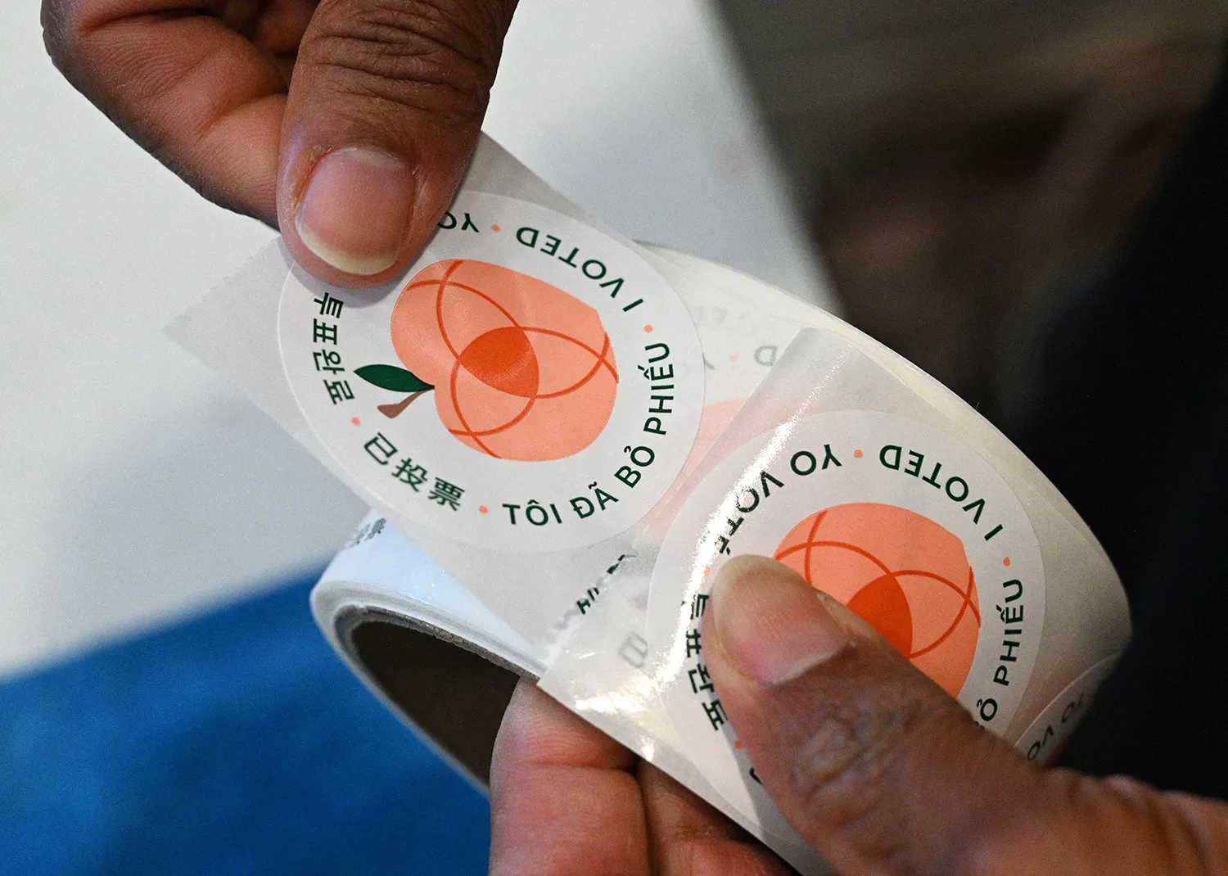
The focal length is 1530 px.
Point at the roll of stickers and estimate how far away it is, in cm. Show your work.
Pixel: (648, 485)
Edges: (169, 331), (1127, 633)
Size in the image = √((1127 − 169)² + (633 − 331)²) = 1004 px
Real size ≈ 11.8 cm
Depth = focal length × real size ÷ size in the image = 1530 × 11.8 ÷ 1004 = 18.0 cm
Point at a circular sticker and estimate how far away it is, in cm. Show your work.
Pixel: (503, 380)
Edges: (282, 350), (702, 405)
Size in the image = √((702 − 282)² + (405 − 350)²) = 424 px
Real size ≈ 5.1 cm
Depth = focal length × real size ÷ size in the image = 1530 × 5.1 ÷ 424 = 18.4 cm
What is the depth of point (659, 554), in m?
0.178
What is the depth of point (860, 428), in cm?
17.8
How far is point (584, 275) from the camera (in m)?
0.189
